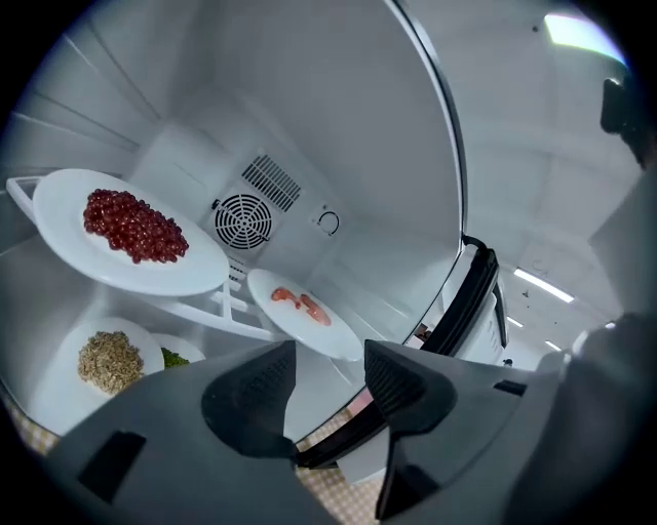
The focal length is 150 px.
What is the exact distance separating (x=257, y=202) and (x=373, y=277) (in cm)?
23.1

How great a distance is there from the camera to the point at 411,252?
240 mm

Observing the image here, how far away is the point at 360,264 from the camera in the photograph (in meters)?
0.290

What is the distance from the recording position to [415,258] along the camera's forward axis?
0.758ft

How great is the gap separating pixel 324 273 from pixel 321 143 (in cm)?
24.0

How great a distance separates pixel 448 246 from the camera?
20.2 centimetres

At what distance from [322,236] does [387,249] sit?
132 millimetres

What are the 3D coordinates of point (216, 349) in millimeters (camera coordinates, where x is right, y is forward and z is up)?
(-212, 225, -159)

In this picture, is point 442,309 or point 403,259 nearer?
point 442,309

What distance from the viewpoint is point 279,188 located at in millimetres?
238

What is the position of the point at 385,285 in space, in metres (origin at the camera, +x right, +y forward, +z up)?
(0.088, 0.241, -0.037)

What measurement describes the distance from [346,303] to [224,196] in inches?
10.43

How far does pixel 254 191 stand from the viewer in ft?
0.717

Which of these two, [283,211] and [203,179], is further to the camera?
[283,211]

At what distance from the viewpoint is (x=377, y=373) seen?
80 millimetres

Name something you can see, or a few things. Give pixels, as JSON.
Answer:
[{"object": "grain plate", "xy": [109, 362]}]

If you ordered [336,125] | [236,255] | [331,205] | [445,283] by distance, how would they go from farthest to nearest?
1. [331,205]
2. [236,255]
3. [445,283]
4. [336,125]

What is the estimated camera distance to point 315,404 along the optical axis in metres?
0.202
